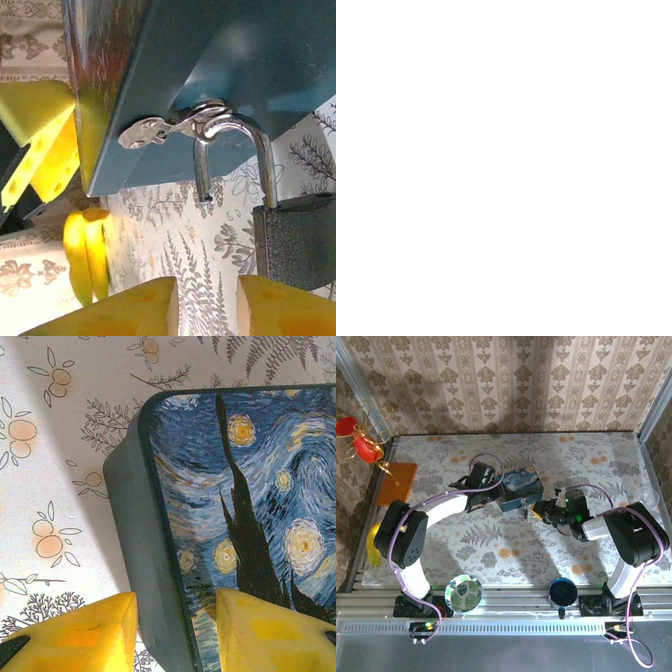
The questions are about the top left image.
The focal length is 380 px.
The padlock at (296, 243) lies to the gripper's right.
Only counting the approach direction, the padlock at (296, 243) is forward of the fingertip plane by 25 millimeters.
